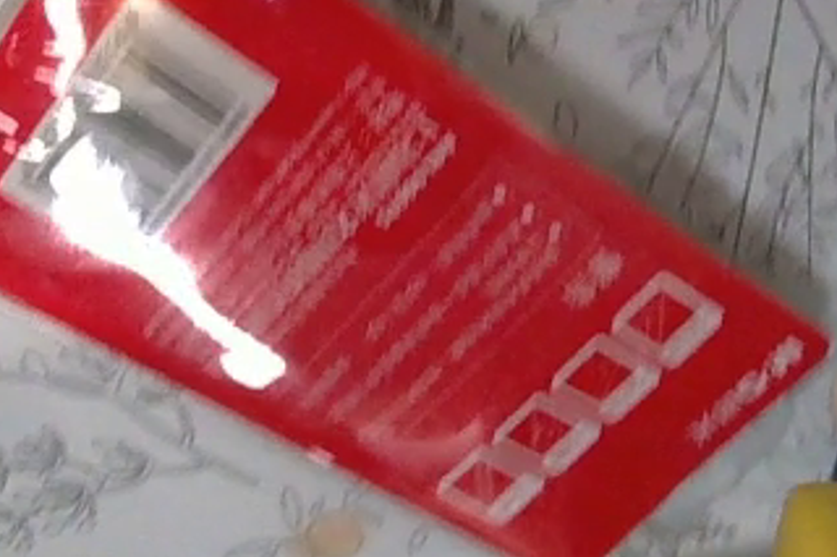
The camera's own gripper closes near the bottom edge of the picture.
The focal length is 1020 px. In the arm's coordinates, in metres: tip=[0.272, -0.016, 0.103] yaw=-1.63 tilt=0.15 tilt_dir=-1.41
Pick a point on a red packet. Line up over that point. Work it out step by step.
Red packet: at (343, 291)
Going straight down, the gripper lands at: (268, 175)
Gap right in the image: about 0.012 m
Gap up in the image: about -0.023 m
Image right, in the arm's axes = (cos(yaw), sin(yaw)) = (cos(-1.63), sin(-1.63)) = (-0.059, -0.998)
Image up, in the arm's axes = (-sin(yaw), cos(yaw)) = (0.998, -0.059)
Move = gap right * image right + gap up * image up = 0.012 * (-0.059, -0.998) + (-0.023) * (0.998, -0.059) = (-0.024, -0.011) m
Goal = tip + move = (0.272, -0.016) + (-0.024, -0.011) = (0.248, -0.027) m
Length of the move = sqrt((-0.024)^2 + (-0.011)^2) = 0.026 m
Lined up to begin with (within 0.02 m)? 0.026 >= 0.02, so no
